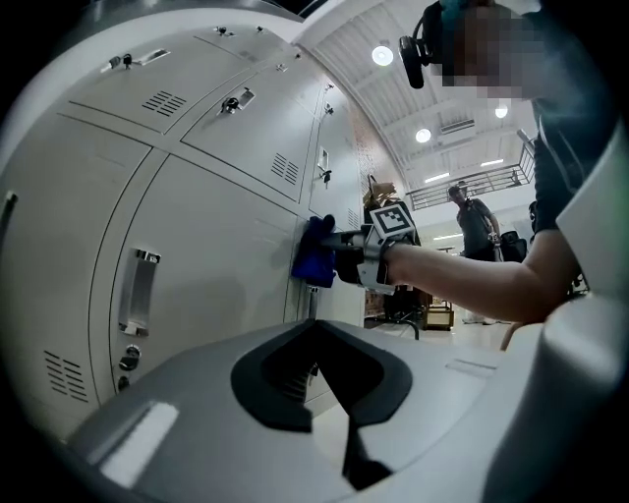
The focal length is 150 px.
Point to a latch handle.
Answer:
(138, 292)

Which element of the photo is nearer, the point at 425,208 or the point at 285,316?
the point at 285,316

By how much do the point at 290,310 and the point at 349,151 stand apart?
2.362ft

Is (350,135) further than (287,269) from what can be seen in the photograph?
Yes

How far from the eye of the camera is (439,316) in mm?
1193

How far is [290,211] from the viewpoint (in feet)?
1.000

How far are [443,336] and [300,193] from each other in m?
1.454

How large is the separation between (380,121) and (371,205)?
4152mm

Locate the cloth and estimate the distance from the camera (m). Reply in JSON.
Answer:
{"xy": [314, 251], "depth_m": 0.305}

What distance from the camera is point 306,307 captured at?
293 mm

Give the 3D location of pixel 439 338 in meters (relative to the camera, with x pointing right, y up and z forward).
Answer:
(0.961, -0.683, 0.842)

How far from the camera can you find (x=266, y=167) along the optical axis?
0.902 feet

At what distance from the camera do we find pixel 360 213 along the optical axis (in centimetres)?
56.6

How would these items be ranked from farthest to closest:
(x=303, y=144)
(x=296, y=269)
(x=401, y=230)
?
1. (x=303, y=144)
2. (x=296, y=269)
3. (x=401, y=230)

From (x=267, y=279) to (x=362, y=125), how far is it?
4.103m

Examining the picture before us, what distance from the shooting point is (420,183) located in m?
4.036

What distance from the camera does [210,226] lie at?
0.616 feet

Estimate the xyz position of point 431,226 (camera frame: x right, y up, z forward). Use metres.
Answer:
(3.535, 0.723, 3.792)

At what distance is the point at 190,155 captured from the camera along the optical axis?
0.168 meters
